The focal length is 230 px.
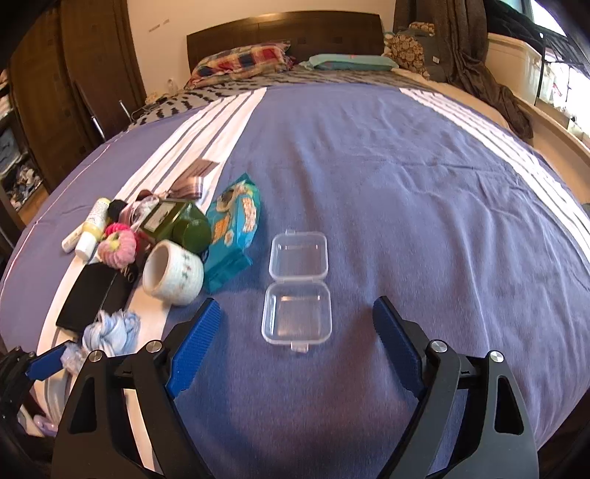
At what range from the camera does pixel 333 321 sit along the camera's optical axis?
0.366ft

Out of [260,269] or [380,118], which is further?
[380,118]

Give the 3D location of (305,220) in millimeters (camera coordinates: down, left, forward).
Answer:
(-16, -7, 166)

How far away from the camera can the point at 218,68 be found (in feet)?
3.39

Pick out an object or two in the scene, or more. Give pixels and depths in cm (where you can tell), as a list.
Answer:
- teal snack packet [236,232]: 12.5 cm
- white tape roll [173,273]: 10.7 cm
- headboard [287,30]
- open clear plastic case [298,286]
- green bottle [177,221]: 13.2 cm
- wardrobe [74,74]

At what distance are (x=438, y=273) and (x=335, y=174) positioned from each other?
131 millimetres

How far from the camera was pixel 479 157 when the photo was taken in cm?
24.7

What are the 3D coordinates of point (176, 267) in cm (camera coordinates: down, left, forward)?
(1.3, 6.3, 10.8)

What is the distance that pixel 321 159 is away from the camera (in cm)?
23.2

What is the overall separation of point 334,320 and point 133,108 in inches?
86.14

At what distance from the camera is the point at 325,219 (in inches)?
6.48

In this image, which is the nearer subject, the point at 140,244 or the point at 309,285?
the point at 309,285

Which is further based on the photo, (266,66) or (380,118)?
(266,66)

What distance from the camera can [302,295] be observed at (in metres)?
0.12

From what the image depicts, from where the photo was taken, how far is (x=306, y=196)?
187 mm

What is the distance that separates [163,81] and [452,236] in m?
2.22

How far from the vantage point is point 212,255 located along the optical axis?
126 mm
